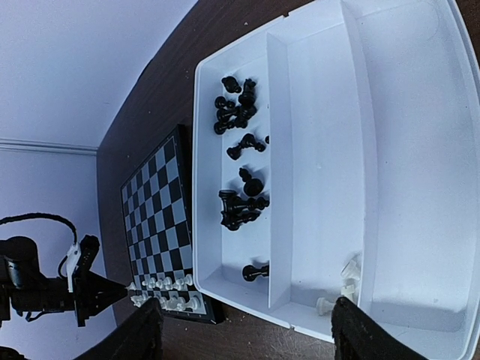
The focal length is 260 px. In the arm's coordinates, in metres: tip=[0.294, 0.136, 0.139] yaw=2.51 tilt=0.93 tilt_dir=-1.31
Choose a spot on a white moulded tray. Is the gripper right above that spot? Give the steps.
White moulded tray: at (367, 104)
Where the gripper would land: (363, 258)
Offset right in the picture ≈ 0.015 m
Offset up in the picture ≈ 0.119 m
Picture right, in the arm's axes = (cos(yaw), sin(yaw)) = (cos(2.51), sin(2.51)) = (-0.807, 0.590)
Picture up, in the arm's axes = (-sin(yaw), cos(yaw)) = (-0.590, -0.807)
Move = offset right · picture right + offset up · picture up = 0.015 · (-0.807, 0.590) + 0.119 · (-0.590, -0.807) = (-0.082, -0.087) m
New position = tip + move = (0.294, 0.136) + (-0.082, -0.087) = (0.212, 0.049) m
Length of the move = √((-0.082)² + (-0.087)²) = 0.120 m
Lined up (within 0.02 m)? 0.120 ≥ 0.02, so no
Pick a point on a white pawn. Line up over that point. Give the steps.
White pawn: at (324, 307)
Where the gripper would land: (363, 258)
Offset right in the picture ≈ -0.029 m
Offset up in the picture ≈ -0.042 m
Picture right, in the arm's axes = (cos(yaw), sin(yaw)) = (cos(2.51), sin(2.51)) = (-0.807, 0.590)
Picture up, in the arm's axes = (-sin(yaw), cos(yaw)) = (-0.590, -0.807)
Move = offset right · picture right + offset up · picture up = -0.029 · (-0.807, 0.590) + (-0.042) · (-0.590, -0.807) = (0.048, 0.017) m
New position = tip + move = (0.294, 0.136) + (0.048, 0.017) = (0.342, 0.153) m
Length of the move = √(0.048² + 0.017²) = 0.051 m
Lined up before moving (within 0.02 m)? 0.051 ≥ 0.02, so no
